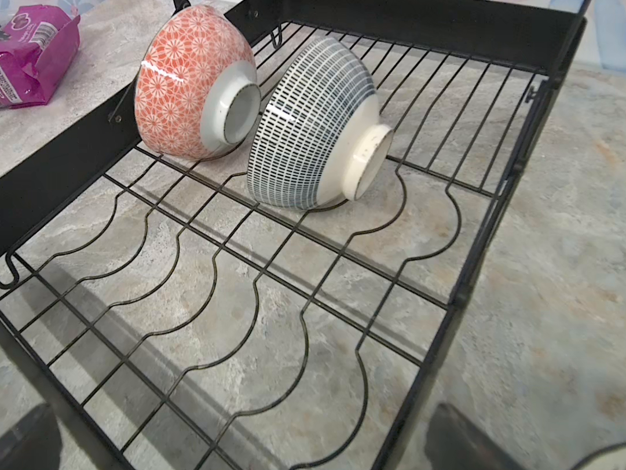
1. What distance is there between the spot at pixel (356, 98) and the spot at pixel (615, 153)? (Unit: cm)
Estimated: 23.2 cm.
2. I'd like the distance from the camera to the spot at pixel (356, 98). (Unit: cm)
The camera is 23.6 cm from the spot at pixel (356, 98).
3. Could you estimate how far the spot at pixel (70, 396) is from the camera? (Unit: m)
0.223 m.
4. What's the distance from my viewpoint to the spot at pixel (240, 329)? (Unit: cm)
I'd say 25.3 cm.
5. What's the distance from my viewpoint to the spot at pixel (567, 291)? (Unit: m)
0.275 m or so.
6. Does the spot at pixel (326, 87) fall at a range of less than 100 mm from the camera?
nope
